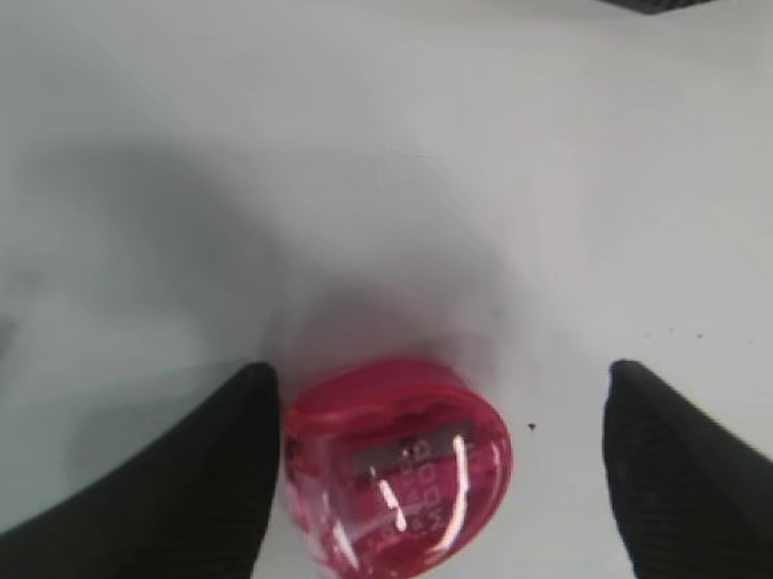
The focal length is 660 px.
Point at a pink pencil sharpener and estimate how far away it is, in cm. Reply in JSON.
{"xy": [397, 466], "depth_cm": 11.6}
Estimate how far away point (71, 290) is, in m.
0.11
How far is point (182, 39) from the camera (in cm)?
10.7
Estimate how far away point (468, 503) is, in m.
0.12
